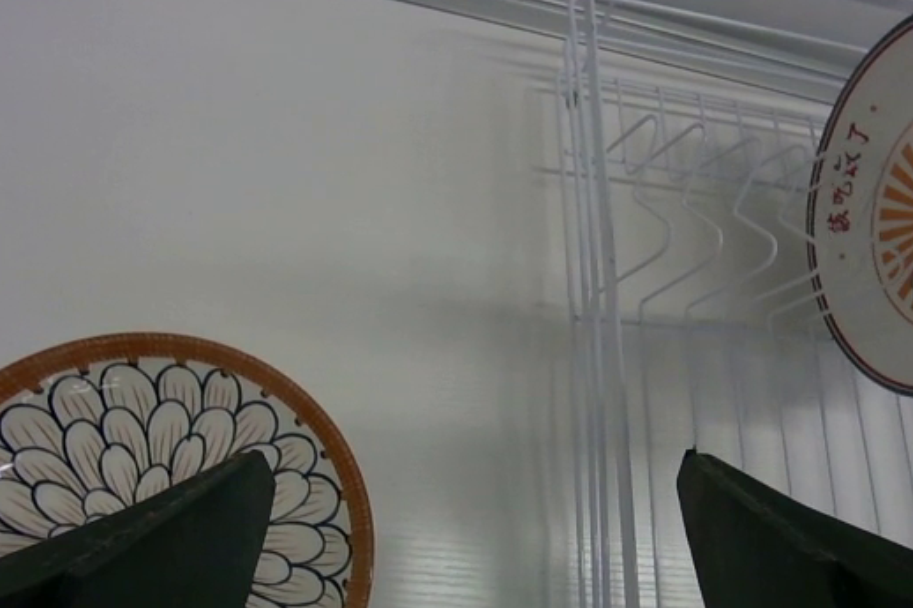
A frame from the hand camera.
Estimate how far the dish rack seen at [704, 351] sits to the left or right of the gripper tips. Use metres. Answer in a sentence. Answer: The sideways correction needed to align the end effector with the dish rack seen at [704, 351] is 0.138 m to the right.
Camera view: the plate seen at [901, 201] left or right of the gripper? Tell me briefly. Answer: The plate seen at [901, 201] lies to the gripper's right.
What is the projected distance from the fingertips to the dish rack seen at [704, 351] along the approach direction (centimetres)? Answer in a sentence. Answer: The axial distance from the jaws to the dish rack seen at [704, 351] is 21.7 cm.
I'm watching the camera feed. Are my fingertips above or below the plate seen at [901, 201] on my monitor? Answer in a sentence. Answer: The fingertips appear below the plate seen at [901, 201] in the image.
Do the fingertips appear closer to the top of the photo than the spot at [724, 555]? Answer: Yes.
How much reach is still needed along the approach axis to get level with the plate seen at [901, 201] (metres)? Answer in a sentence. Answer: The approach-axis offset between the TCP and the plate seen at [901, 201] is 0.245 m.
